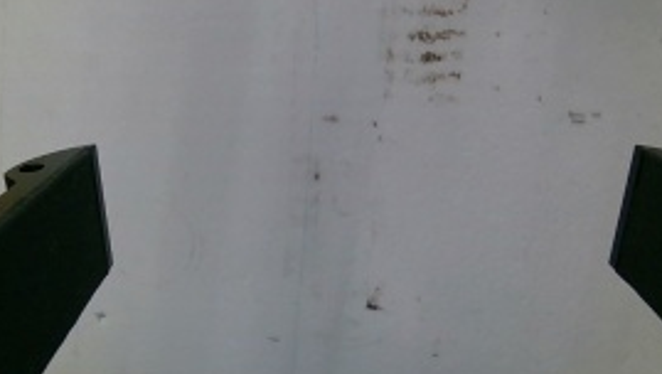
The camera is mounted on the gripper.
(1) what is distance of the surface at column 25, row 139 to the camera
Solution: About 296 millimeters.
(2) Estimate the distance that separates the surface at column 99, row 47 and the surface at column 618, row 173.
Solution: My estimate is 283 millimeters.
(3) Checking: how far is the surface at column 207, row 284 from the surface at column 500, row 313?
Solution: 158 millimeters
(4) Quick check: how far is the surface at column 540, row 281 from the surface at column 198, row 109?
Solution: 203 millimeters
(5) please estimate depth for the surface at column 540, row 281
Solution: Close to 285 millimeters.
